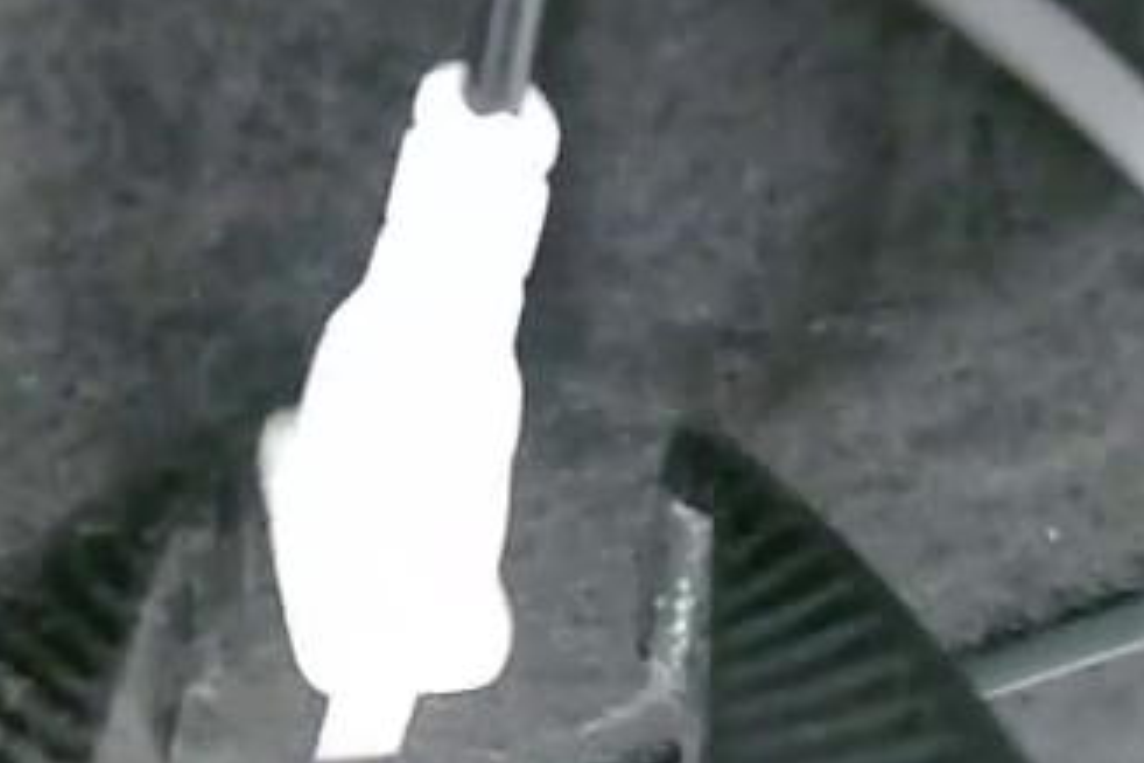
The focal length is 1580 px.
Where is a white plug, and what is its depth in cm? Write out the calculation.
Pixel: (390, 463)
Edge pixels: (302, 402), (518, 423)
Span in pixels = √((518 − 302)² + (423 − 402)²) = 217 px
Actual span ≈ 1.6 cm
Depth = focal length × actual span / span in pixels = 1580 × 1.6 / 217 = 11.6 cm
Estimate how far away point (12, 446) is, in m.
0.11
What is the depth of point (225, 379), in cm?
11.2
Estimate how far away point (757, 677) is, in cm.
9.9
